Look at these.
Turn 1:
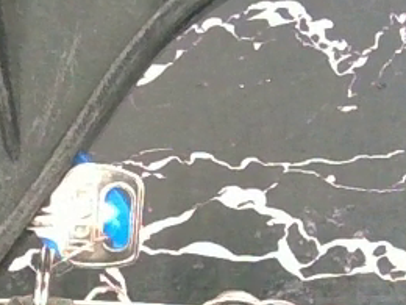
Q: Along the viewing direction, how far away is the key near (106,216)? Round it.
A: 16 cm
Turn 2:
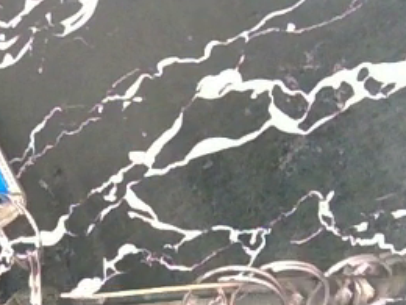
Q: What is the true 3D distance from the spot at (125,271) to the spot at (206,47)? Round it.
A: 11 cm
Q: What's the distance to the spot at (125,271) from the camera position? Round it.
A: 31 cm
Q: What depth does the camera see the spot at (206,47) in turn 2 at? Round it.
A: 32 cm
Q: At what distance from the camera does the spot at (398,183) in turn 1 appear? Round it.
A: 30 cm
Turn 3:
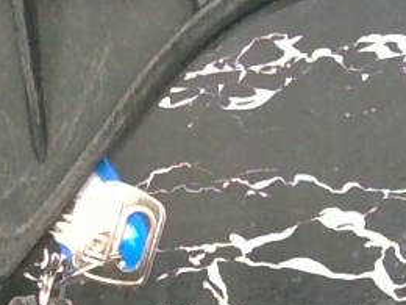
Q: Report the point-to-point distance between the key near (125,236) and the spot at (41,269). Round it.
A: 20 cm
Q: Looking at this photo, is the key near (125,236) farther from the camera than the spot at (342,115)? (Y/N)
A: N
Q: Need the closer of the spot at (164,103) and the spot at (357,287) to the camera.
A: The spot at (357,287)
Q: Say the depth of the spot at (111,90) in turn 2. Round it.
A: 34 cm
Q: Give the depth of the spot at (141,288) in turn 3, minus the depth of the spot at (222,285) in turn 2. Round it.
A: 5 cm
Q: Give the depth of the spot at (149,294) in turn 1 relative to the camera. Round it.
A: 29 cm
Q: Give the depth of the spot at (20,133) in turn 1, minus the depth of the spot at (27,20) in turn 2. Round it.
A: -22 cm
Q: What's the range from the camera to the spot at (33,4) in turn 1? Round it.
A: 14 cm
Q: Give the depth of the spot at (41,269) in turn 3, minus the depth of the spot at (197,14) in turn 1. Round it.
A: 21 cm
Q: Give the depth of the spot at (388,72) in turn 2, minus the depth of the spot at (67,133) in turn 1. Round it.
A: 15 cm
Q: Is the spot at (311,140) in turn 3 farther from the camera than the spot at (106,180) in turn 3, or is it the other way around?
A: The spot at (311,140) in turn 3
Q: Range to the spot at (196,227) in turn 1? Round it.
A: 30 cm
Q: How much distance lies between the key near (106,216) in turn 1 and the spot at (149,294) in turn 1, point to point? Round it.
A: 14 cm
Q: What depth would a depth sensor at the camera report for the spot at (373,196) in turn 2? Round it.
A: 28 cm
